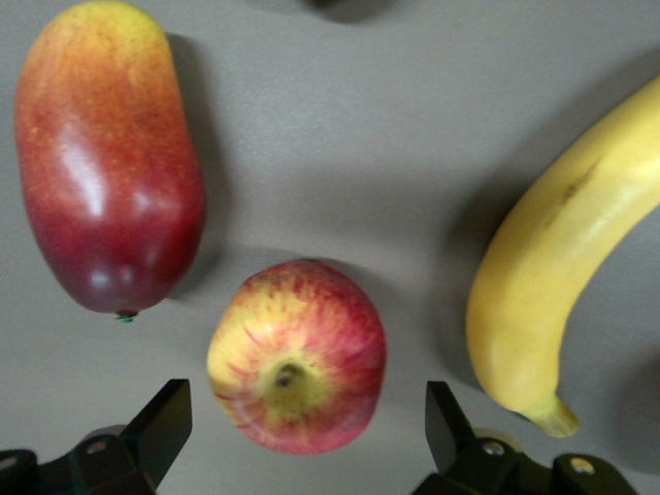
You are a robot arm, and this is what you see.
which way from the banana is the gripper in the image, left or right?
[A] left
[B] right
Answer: [A]
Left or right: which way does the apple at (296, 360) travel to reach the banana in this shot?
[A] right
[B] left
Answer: [A]
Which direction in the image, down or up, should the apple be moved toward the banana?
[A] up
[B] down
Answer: [A]
